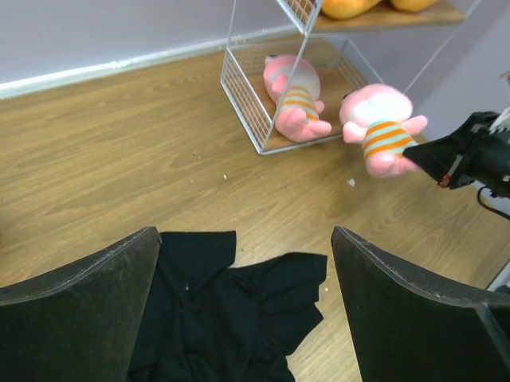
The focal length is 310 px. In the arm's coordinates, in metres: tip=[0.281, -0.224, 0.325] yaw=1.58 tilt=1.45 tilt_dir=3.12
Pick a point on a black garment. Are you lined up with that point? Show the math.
Black garment: at (218, 324)
Where the gripper would land if lowered straight down: (199, 329)
Offset right in the image ≈ 0.023 m
Offset up in the image ≈ 0.009 m
Image right, in the arm's axes = (cos(yaw), sin(yaw)) = (cos(1.58), sin(1.58)) = (-0.009, 1.000)
Image up, in the arm's axes = (-sin(yaw), cos(yaw)) = (-1.000, -0.009)
Move = offset right × image right + offset up × image up = 0.023 × (-0.009, 1.000) + 0.009 × (-1.000, -0.009) = (-0.009, 0.023) m
Goal = tip + move = (0.281, -0.224) + (-0.009, 0.023) = (0.272, -0.201) m
Length of the move = √((-0.009)² + 0.023²) = 0.025 m
Lined up (within 0.02 m)? 0.025 ≥ 0.02, so no
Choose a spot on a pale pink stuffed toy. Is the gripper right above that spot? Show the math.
Pale pink stuffed toy: at (376, 111)
Where the gripper would land if lowered straight down: (199, 329)
Offset right in the image ≈ 0.245 m
Offset up in the image ≈ 0.320 m
Image right, in the arm's axes = (cos(yaw), sin(yaw)) = (cos(1.58), sin(1.58)) = (-0.009, 1.000)
Image up, in the arm's axes = (-sin(yaw), cos(yaw)) = (-1.000, -0.009)
Move = offset right × image right + offset up × image up = 0.245 × (-0.009, 1.000) + 0.320 × (-1.000, -0.009) = (-0.322, 0.242) m
Goal = tip + move = (0.281, -0.224) + (-0.322, 0.242) = (-0.041, 0.018) m
Length of the move = √((-0.322)² + 0.242²) = 0.403 m
Lined up (within 0.02 m)? 0.403 ≥ 0.02, so no
